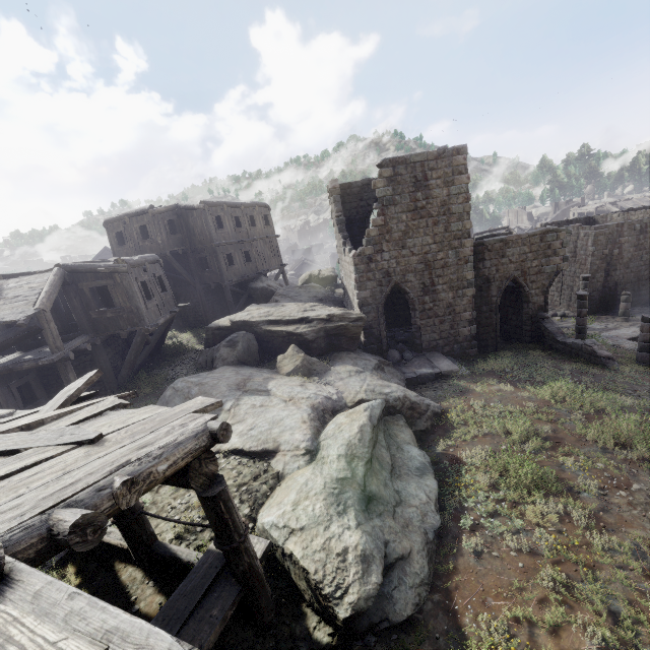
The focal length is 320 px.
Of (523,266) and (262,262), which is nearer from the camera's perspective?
(523,266)

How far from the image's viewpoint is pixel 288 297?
70.1 feet

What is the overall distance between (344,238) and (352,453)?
13.3 meters

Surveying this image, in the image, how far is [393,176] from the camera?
49.3 feet

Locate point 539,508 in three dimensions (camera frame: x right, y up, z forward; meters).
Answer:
(4.79, -4.09, 7.25)

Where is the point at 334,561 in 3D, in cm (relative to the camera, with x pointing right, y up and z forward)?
(16, -396, 545)

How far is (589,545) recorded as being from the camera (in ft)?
20.0

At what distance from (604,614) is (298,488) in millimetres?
5328

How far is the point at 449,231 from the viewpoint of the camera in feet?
52.0

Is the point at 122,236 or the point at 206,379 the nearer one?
the point at 206,379

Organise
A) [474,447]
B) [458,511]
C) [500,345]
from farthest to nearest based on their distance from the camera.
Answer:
[500,345]
[474,447]
[458,511]

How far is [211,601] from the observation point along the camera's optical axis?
472cm

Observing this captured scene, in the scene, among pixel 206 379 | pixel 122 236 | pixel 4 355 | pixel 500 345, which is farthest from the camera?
pixel 122 236

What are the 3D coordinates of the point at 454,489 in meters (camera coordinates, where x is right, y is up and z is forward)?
(3.26, -4.13, 8.18)

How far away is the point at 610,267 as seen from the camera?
84.1 ft

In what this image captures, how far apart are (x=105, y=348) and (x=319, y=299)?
11.6 m

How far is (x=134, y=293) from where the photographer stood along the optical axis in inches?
544

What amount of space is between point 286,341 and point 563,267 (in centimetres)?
1566

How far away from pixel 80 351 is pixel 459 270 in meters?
17.2

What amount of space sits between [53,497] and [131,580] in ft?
13.6

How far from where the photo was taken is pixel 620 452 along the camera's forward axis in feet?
28.5

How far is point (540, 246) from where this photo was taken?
17562mm
